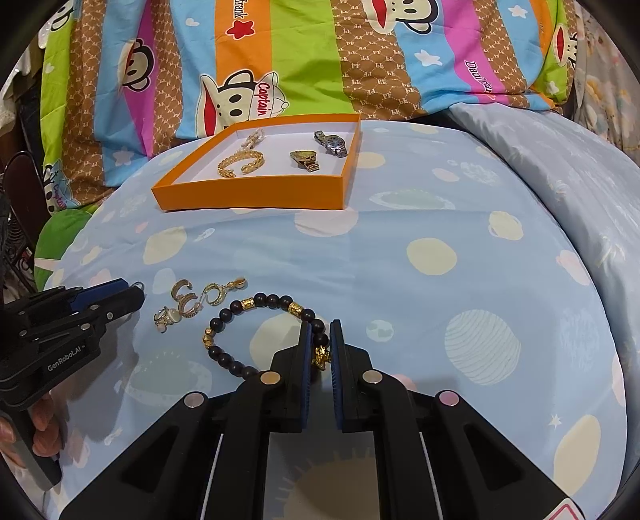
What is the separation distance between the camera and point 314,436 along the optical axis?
9.5 centimetres

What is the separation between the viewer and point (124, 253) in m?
0.20

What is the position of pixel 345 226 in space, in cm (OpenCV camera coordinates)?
(1.8, -3.2, 18.5)

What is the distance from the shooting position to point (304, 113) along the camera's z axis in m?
0.44

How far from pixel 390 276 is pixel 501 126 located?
347mm

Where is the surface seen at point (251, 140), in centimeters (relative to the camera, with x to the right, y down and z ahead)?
(-10.3, -18.8, 31.9)

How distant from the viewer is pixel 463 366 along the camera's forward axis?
0.351 feet

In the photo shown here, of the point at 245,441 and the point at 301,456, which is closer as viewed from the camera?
the point at 245,441

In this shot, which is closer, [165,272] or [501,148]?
[165,272]

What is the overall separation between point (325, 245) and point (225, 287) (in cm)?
7.5

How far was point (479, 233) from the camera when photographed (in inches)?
6.61

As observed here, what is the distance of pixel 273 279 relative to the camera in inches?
6.24

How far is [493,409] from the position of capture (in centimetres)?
8.7

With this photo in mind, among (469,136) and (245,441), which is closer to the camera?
(245,441)

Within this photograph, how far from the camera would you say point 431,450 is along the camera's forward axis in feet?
0.18

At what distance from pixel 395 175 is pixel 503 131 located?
0.23m

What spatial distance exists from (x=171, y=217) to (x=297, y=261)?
0.552 feet
